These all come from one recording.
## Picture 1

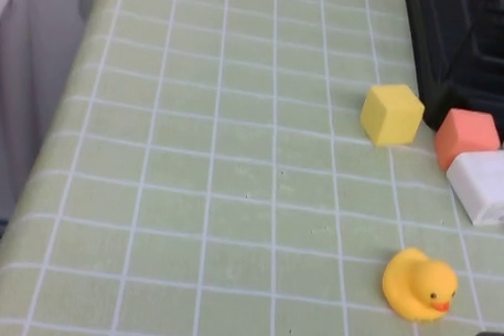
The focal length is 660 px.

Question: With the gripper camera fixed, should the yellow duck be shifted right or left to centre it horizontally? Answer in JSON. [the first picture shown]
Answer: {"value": "left"}

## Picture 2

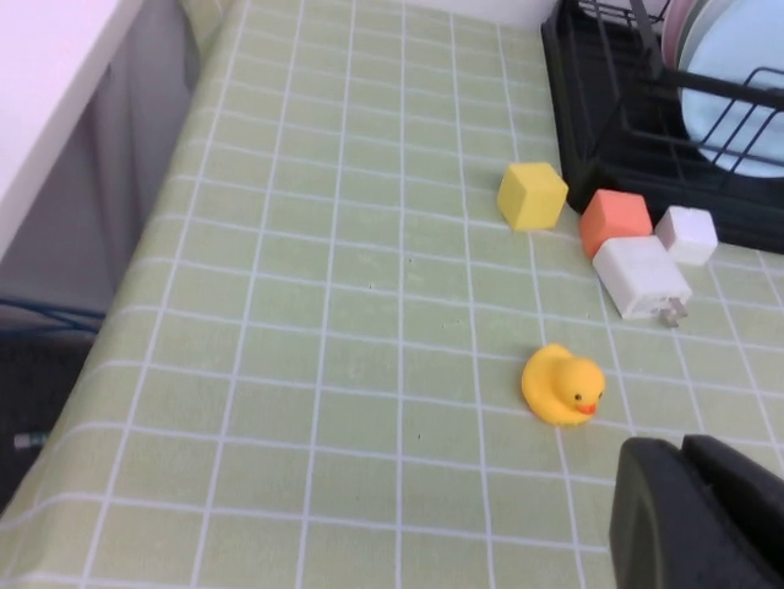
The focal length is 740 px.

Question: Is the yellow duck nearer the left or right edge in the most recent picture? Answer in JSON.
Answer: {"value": "right"}

